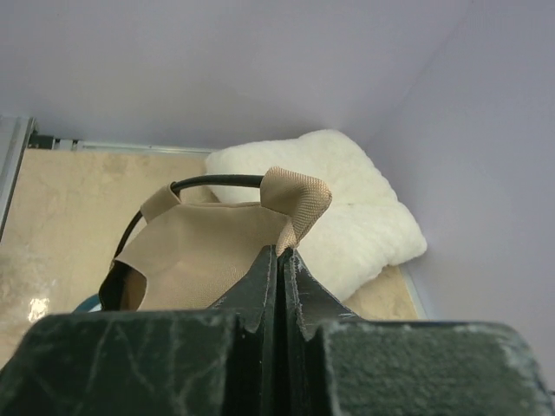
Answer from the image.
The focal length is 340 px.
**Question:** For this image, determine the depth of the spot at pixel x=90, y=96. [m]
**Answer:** 0.618m

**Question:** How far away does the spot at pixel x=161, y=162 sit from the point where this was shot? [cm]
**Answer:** 67.7cm

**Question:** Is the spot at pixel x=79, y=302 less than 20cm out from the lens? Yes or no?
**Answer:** No

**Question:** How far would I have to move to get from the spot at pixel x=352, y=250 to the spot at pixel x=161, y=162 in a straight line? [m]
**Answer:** 0.408m

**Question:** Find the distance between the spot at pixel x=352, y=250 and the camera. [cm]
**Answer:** 56.6cm

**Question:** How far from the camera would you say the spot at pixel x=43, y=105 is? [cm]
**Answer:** 61.6cm

